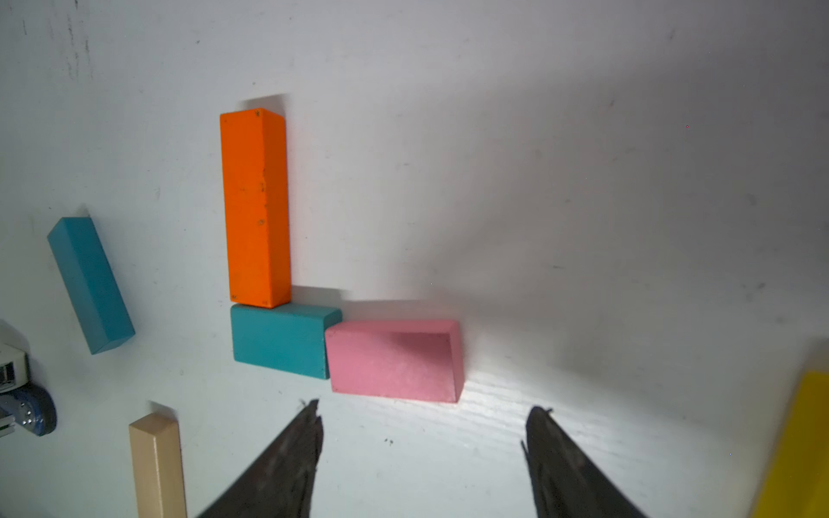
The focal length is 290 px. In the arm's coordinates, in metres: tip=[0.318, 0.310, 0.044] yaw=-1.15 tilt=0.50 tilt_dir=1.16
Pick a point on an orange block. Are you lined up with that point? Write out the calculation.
Orange block: pixel (254, 159)
Spot straight below the gripper: (446, 389)
Error right in the picture ≈ -0.091 m
Error up in the picture ≈ 0.089 m
Picture right, in the arm's axes = (cos(yaw), sin(yaw)) = (cos(-1.15), sin(-1.15)) = (0.408, -0.913)
Picture up, in the arm's axes = (-sin(yaw), cos(yaw)) = (0.913, 0.408)
Move = error right × picture right + error up × picture up = -0.091 × (0.408, -0.913) + 0.089 × (0.913, 0.408) = (0.044, 0.119) m
New position = tip + move = (0.318, 0.310) + (0.044, 0.119) = (0.362, 0.429) m
Length of the move = √(0.044² + 0.119²) = 0.127 m
Lined up (within 0.02 m)? 0.127 ≥ 0.02, so no
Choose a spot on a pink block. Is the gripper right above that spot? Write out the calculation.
Pink block: pixel (390, 358)
Spot straight below the gripper: (446, 389)
Error right in the picture ≈ -0.024 m
Error up in the picture ≈ 0.008 m
Picture right, in the arm's axes = (cos(yaw), sin(yaw)) = (cos(-1.15), sin(-1.15)) = (0.408, -0.913)
Picture up, in the arm's axes = (-sin(yaw), cos(yaw)) = (0.913, 0.408)
Move = error right × picture right + error up × picture up = -0.024 × (0.408, -0.913) + 0.008 × (0.913, 0.408) = (-0.002, 0.025) m
New position = tip + move = (0.318, 0.310) + (-0.002, 0.025) = (0.316, 0.335) m
Length of the move = √((-0.002)² + 0.025²) = 0.025 m
Lined up (within 0.02 m)? 0.025 ≥ 0.02, so no
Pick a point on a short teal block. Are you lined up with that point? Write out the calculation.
Short teal block: pixel (280, 335)
Spot straight below the gripper: (446, 389)
Error right in the picture ≈ -0.081 m
Error up in the picture ≈ 0.011 m
Picture right, in the arm's axes = (cos(yaw), sin(yaw)) = (cos(-1.15), sin(-1.15)) = (0.408, -0.913)
Picture up, in the arm's axes = (-sin(yaw), cos(yaw)) = (0.913, 0.408)
Move = error right × picture right + error up × picture up = -0.081 × (0.408, -0.913) + 0.011 × (0.913, 0.408) = (-0.023, 0.078) m
New position = tip + move = (0.318, 0.310) + (-0.023, 0.078) = (0.295, 0.388) m
Length of the move = √((-0.023)² + 0.078²) = 0.081 m
Lined up (within 0.02 m)? 0.081 ≥ 0.02, so no
